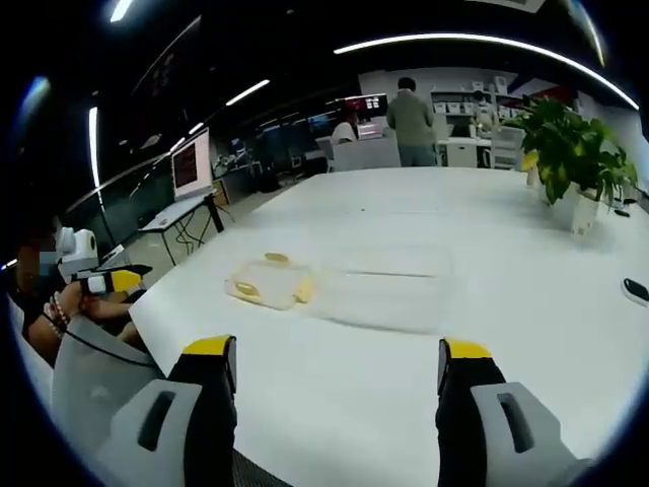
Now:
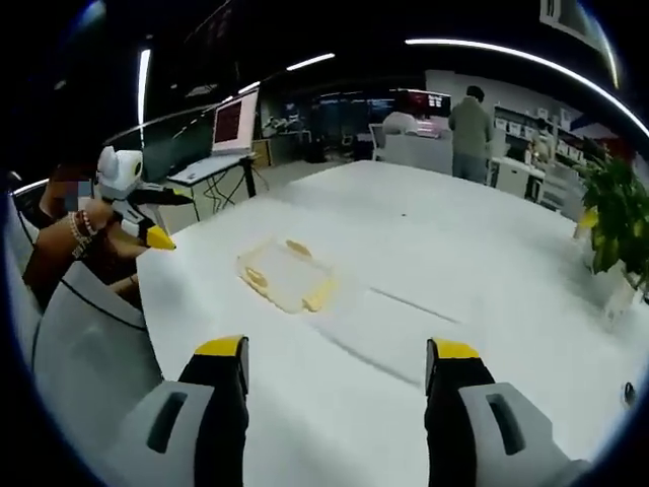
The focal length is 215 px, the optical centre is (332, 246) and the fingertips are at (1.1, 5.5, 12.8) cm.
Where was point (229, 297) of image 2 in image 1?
[226, 314]
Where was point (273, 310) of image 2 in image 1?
[268, 312]
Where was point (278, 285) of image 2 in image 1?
[268, 291]
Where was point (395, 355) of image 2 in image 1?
[390, 315]
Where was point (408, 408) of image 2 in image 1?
[409, 356]
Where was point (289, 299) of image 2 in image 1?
[280, 299]
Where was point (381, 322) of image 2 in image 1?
[366, 294]
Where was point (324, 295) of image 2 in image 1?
[309, 288]
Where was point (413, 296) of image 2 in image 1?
[387, 268]
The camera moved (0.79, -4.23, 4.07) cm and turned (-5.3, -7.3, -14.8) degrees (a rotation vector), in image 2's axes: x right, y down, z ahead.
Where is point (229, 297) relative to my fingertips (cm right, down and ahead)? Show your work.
In image 1: (226, 314)
Lens distortion: large, but it mostly cancels out here
Without the rotation = (226, 314) rotated by (5.3, 7.3, 14.8) degrees = (249, 266)
Shift in y = 266 - 297 = -31 px
Pixels from centre = 266 - 246 = 20 px
Depth = (focal length × move down - pixels from centre × move ahead) / shift = (215 × (-4.23) - 20 × 4.07) / (-31) = (-909.45 - 81.4) / (-31) = -990.85 / (-31) = 32.0 cm
Right of the camera ≈ -17.1 cm
Down from the camera ≈ 8.4 cm
Offset = (right, down, depth) - fingertips = (-17.1, 8.4, 32.0) - (1.1, 5.5, 12.8) = (-18.2, 2.9, 19.2) cm
Between the fingers? no
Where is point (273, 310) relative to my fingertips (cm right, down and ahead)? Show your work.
In image 1: (268, 312)
Lens distortion: small
Without the rotation = (268, 312) rotated by (5.3, 7.3, 14.8) degrees = (286, 275)
Shift in y = 275 - 310 = -35 px
Pixels from centre = 275 - 246 = 29 px
Depth = (focal length × move down - pixels from centre × move ahead) / shift = (215 × (-4.23) - 29 × 4.07) / (-35) = (-909.45 - 118.03) / (-35) = -1027.48 / (-35) = 29.4 cm
Right of the camera ≈ -8.6 cm
Down from the camera ≈ 9.3 cm
Offset = (right, down, depth) - fingertips = (-8.6, 9.3, 29.4) - (1.1, 5.5, 12.8) = (-9.7, 3.8, 16.6) cm
Between the fingers? no
